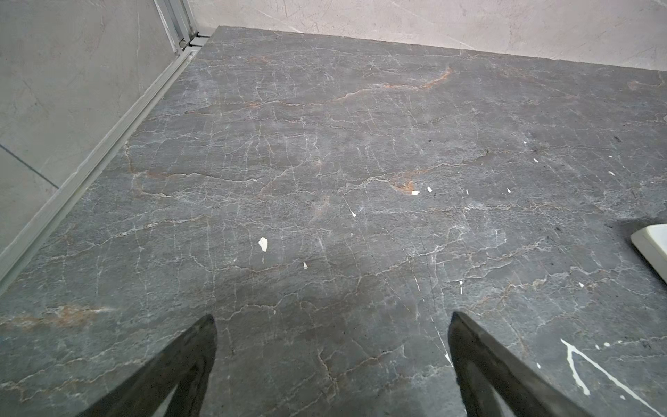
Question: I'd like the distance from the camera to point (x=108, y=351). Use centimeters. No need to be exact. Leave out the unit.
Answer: 13

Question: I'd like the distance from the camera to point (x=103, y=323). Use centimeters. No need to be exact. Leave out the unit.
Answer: 14

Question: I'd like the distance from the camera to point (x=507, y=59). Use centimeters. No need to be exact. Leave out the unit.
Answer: 35

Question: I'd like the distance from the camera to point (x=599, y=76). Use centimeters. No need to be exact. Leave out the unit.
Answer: 34

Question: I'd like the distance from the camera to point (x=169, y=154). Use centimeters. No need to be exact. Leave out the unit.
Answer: 21

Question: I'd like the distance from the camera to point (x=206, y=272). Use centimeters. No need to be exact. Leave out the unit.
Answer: 16

